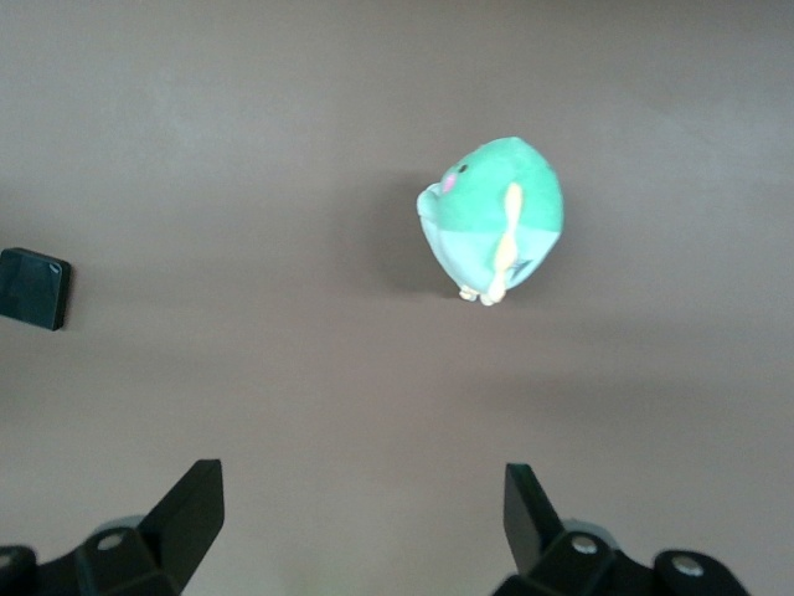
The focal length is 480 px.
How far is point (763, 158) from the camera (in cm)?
52.1
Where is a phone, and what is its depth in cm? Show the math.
Location: (32, 289)
Endpoints: (26, 323), (37, 253)
Size in the image = sqrt((37 - 26)^2 + (323 - 253)^2) = 71 px
Physical size ≈ 8.6 cm
Distance from the camera = focal length * physical size / size in the image = 480 * 8.6 / 71 = 58.1 cm
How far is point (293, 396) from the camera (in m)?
0.591
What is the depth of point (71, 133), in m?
0.534
